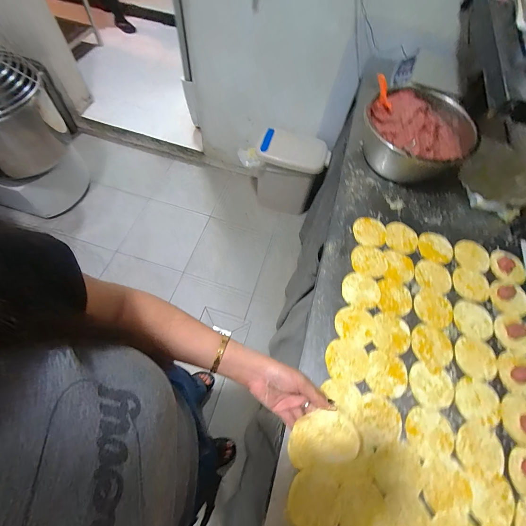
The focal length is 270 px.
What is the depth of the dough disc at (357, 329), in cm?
56.1
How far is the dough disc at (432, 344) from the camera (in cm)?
55.4
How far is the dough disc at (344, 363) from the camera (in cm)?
52.8
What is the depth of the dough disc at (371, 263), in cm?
63.6
